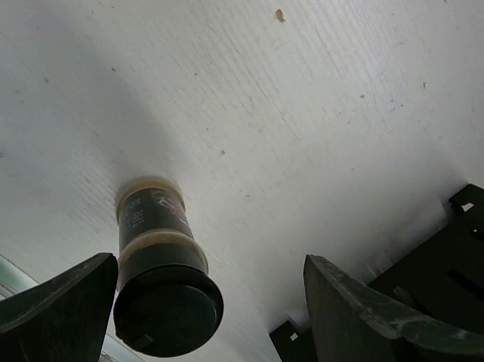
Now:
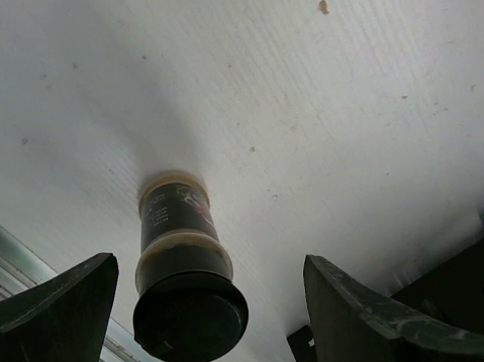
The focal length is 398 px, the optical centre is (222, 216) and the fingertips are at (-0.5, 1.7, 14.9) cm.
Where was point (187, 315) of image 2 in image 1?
[164, 306]
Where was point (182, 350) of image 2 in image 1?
[162, 342]
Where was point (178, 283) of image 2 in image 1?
[154, 277]
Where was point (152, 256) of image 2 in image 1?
[130, 255]
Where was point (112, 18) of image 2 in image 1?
[80, 34]
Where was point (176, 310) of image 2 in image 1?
[153, 302]
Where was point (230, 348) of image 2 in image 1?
[208, 338]
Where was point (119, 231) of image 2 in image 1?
[98, 238]
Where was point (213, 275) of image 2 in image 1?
[188, 268]
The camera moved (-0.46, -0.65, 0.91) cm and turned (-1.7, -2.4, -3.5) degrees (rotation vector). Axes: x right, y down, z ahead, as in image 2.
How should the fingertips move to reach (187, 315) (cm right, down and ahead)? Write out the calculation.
Match in image 1: (164, 306)
Lens distortion: small
Corrected for the turn = (164, 306) rotated by (1.7, 2.4, 3.5) degrees = (176, 290)
Disparity in y = 290 - 315 = -25 px
Pixels from centre = 290 - 216 = 74 px
Depth = (focal length * move down - pixels from centre * move ahead) / disparity = (398 * (-0.65) - 74 * 0.91) / (-25) = (-258.7 - 67.34) / (-25) = -326.04 / (-25) = 13.0 cm
Right of the camera = (x - centre x) * depth / focal length = (187 - 222) * 13.0 / 398 = -1.1 cm
Down from the camera = (y - centre y) * depth / focal length = (315 - 216) * 13.0 / 398 = 3.2 cm
Offset = (right, down, depth) - fingertips = (-1.1, 3.2, 13.0) - (-0.5, 1.7, 14.9) = (-0.6, 1.5, -1.9) cm
Between the fingers? yes
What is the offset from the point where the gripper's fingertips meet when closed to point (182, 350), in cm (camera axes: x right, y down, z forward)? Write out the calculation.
Match in image 1: (162, 342)
Lens distortion: small
Corrected for the turn = (162, 342) rotated by (1.7, 2.4, 3.5) degrees = (172, 325)
Disparity in y = 325 - 350 = -25 px
Pixels from centre = 325 - 216 = 109 px
Depth = (focal length * move down - pixels from centre * move ahead) / disparity = (398 * (-0.65) - 109 * 0.91) / (-25) = (-258.7 - 99.19) / (-25) = -357.89 / (-25) = 14.3 cm
Right of the camera = (x - centre x) * depth / focal length = (182 - 222) * 14.3 / 398 = -1.4 cm
Down from the camera = (y - centre y) * depth / focal length = (350 - 216) * 14.3 / 398 = 4.8 cm
Offset = (right, down, depth) - fingertips = (-1.4, 4.8, 14.3) - (-0.5, 1.7, 14.9) = (-0.9, 3.1, -0.6) cm
Between the fingers? maybe
